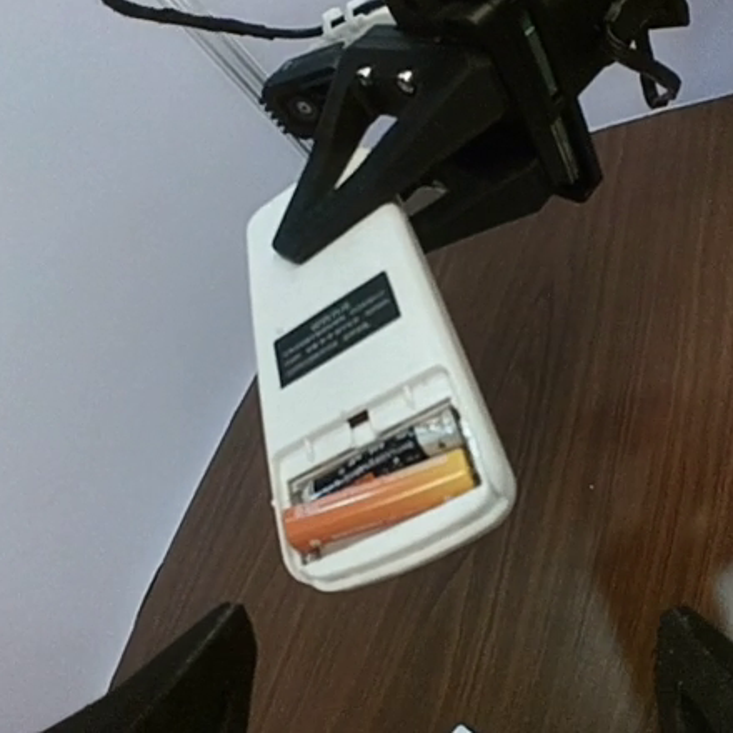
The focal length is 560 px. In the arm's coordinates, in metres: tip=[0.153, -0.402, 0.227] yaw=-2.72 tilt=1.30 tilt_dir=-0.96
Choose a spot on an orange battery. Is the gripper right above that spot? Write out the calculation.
Orange battery: at (375, 503)
Where the gripper would land: (692, 724)
Error right in the image: about -0.010 m
Error up in the image: about 0.027 m
Image right, in the arm's axes = (cos(yaw), sin(yaw)) = (cos(-2.72), sin(-2.72)) = (-0.912, -0.409)
Image up, in the arm's axes = (-sin(yaw), cos(yaw)) = (0.409, -0.912)
Move = error right * image right + error up * image up = -0.010 * (-0.912, -0.409) + 0.027 * (0.409, -0.912) = (0.020, -0.021) m
New position = tip + move = (0.153, -0.402) + (0.020, -0.021) = (0.173, -0.423) m
Length of the move = sqrt(0.020^2 + (-0.021)^2) = 0.029 m
Lined up (within 0.02 m)? 0.029 >= 0.02, so no
